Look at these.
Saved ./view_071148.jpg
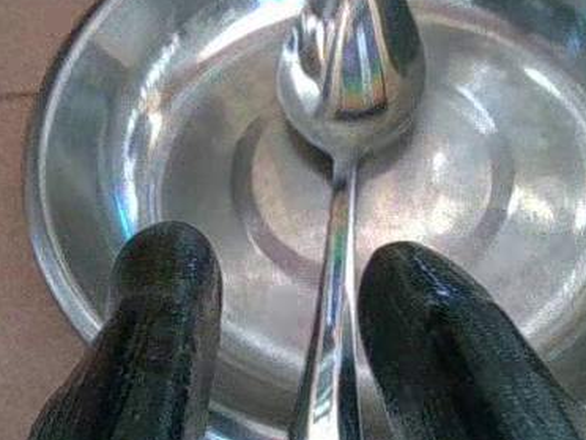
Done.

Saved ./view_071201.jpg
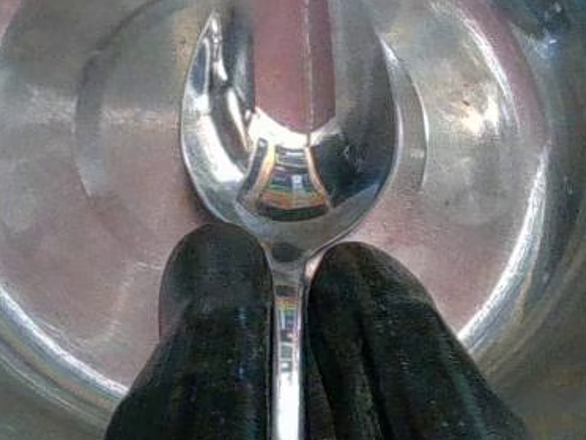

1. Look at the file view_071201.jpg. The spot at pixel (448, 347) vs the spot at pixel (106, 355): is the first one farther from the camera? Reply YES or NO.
NO
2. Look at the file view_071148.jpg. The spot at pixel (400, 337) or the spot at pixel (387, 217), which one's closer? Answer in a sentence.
The spot at pixel (400, 337) is nearer.
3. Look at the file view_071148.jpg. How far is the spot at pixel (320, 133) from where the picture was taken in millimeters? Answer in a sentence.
The depth is 163 millimeters.
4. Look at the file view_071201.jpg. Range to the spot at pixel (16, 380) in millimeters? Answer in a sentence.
The spot at pixel (16, 380) sits about 113 millimeters away.
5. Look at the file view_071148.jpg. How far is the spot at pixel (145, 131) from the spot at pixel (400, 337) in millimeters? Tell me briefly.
Roughly 116 millimeters.
